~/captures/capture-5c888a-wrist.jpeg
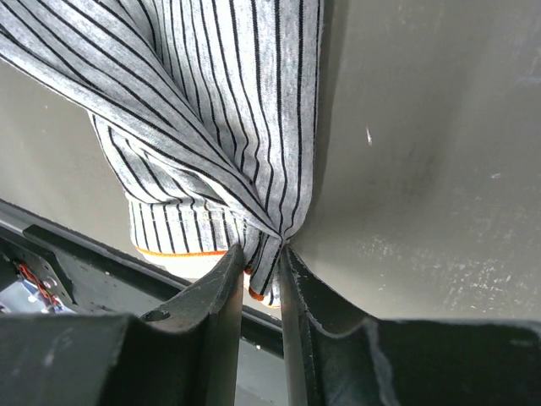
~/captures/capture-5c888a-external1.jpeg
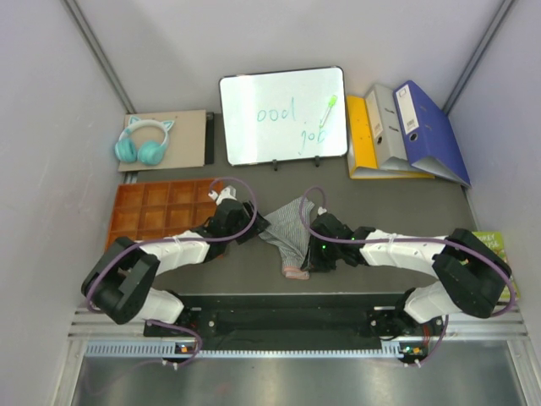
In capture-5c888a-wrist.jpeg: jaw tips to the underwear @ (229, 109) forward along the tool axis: 2.0 cm
